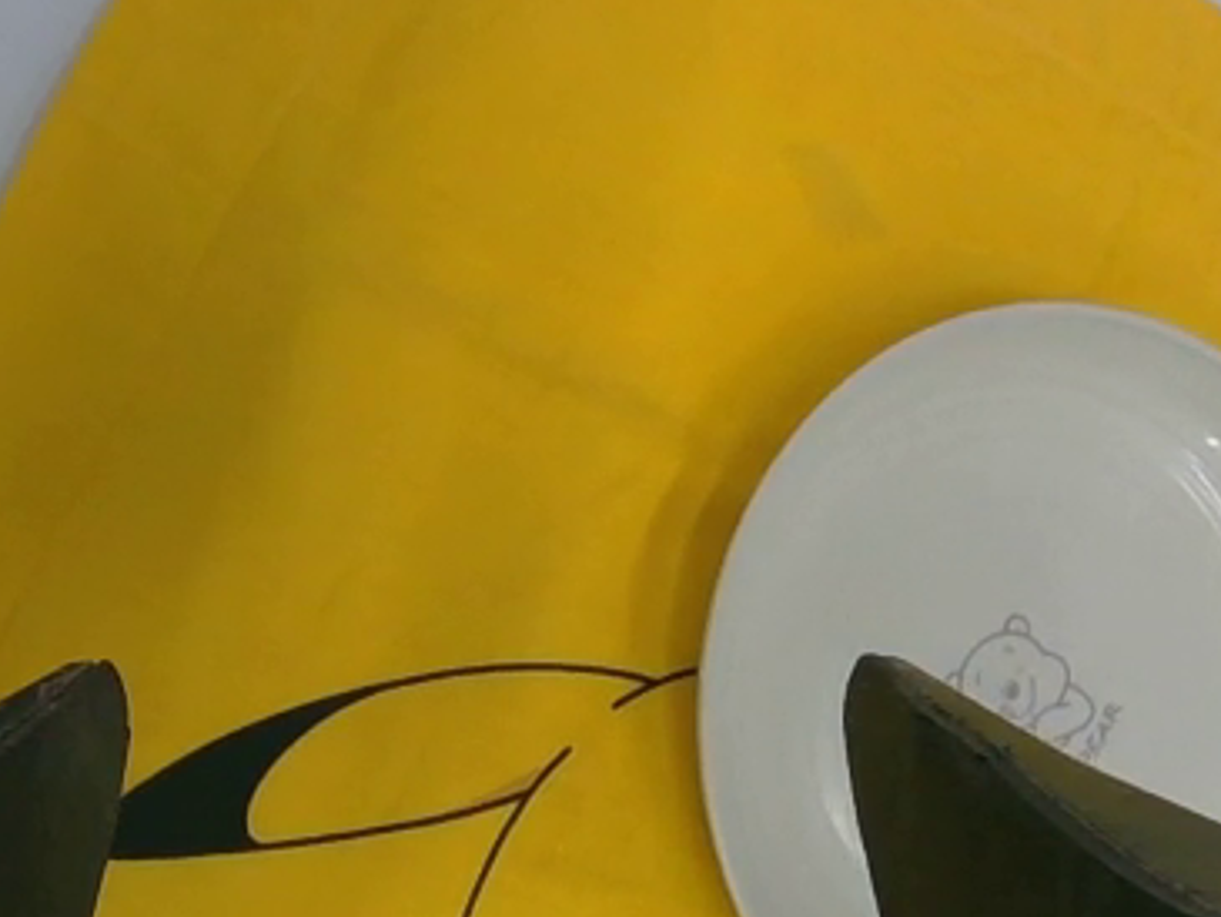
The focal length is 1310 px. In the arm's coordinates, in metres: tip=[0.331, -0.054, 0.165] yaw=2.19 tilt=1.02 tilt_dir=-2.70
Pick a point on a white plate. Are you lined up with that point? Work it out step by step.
White plate: pixel (1052, 507)
Spot straight below the gripper: (308, 692)
Gap right in the image ≈ 0.187 m
Gap up in the image ≈ 0.046 m
Image right, in the arm's axes = (cos(yaw), sin(yaw)) = (cos(2.19), sin(2.19)) = (-0.580, 0.814)
Image up, in the arm's axes = (-sin(yaw), cos(yaw)) = (-0.814, -0.580)
Move = gap right × image right + gap up × image up = 0.187 × (-0.580, 0.814) + 0.046 × (-0.814, -0.580) = (-0.146, 0.126) m
New position = tip + move = (0.331, -0.054) + (-0.146, 0.126) = (0.185, 0.072) m
Distance to move = √((-0.146)² + 0.126²) = 0.193 m
Lined up (within 0.02 m)? 0.193 ≥ 0.02, so no
